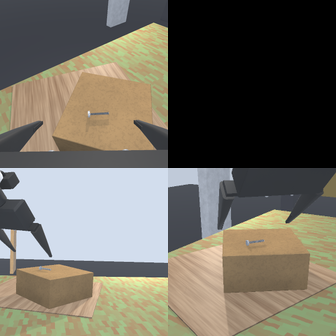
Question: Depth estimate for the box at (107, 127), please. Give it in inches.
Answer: about 7.9 inches

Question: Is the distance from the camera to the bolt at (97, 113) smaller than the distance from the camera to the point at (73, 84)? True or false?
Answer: true

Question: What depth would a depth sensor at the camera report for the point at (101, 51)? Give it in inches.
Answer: about 18.1 inches

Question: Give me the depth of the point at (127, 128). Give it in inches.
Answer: about 7.8 inches

